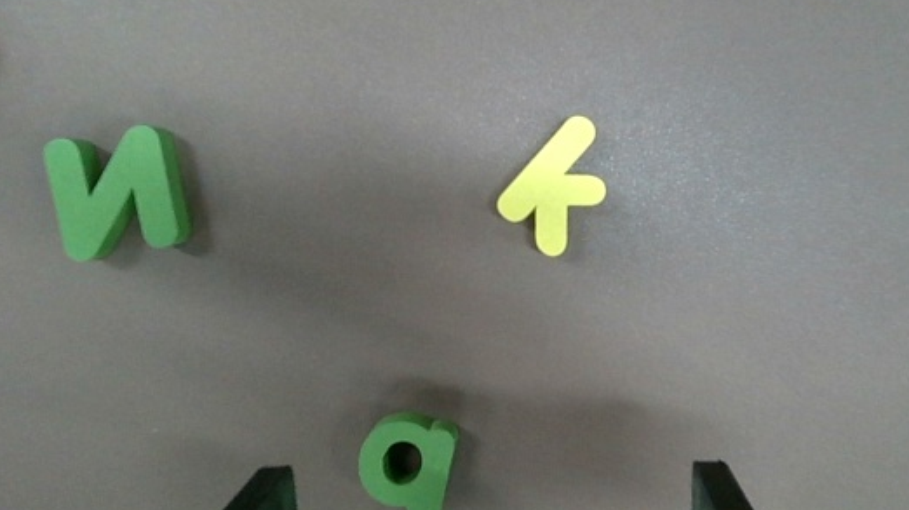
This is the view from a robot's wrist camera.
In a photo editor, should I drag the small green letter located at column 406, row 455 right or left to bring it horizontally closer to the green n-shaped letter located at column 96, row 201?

left

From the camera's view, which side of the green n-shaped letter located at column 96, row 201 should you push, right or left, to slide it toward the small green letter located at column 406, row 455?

left

